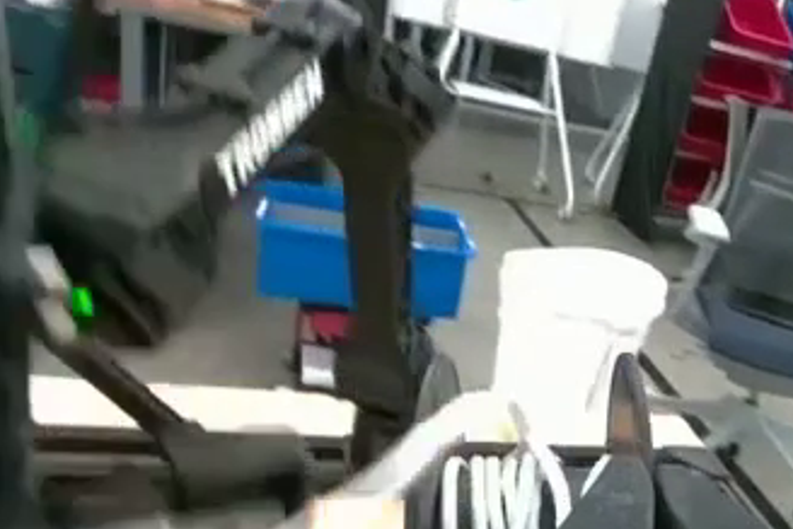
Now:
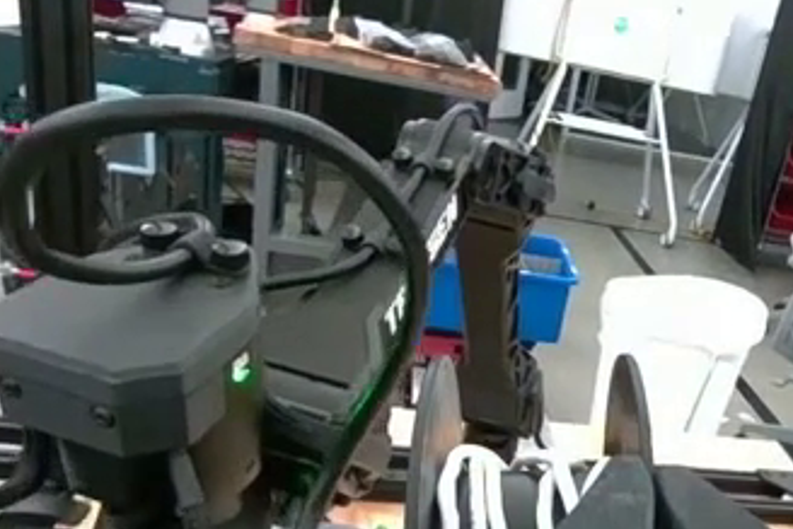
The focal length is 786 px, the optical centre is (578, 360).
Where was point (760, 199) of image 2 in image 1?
[656, 172]
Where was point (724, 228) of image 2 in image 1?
[621, 201]
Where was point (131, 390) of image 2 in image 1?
moved
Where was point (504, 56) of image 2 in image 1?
[393, 21]
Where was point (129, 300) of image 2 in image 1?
moved
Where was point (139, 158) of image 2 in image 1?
out of view
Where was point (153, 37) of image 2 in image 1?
out of view
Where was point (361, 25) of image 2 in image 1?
out of view
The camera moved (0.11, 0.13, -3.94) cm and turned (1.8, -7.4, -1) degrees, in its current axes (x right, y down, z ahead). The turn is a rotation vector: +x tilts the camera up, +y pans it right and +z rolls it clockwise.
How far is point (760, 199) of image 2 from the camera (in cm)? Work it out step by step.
Same point in image 1: (656, 172)
Lens distortion: small
With the camera's turn undone = (656, 172) rotated by (-1.8, 7.4, 1) degrees = (763, 196)
Parallax in x = 763 - 760 = 3 px, too small to triangulate
Estimated depth ≈ 463.5 cm
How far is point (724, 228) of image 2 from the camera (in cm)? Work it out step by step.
Same point in image 1: (621, 201)
Lens distortion: small
With the camera's turn undone = (621, 201) rotated by (-1.8, 7.4, 1) degrees = (726, 226)
Parallax in x = 726 - 724 = 2 px, too small to triangulate
Estimated depth ≈ 491.9 cm
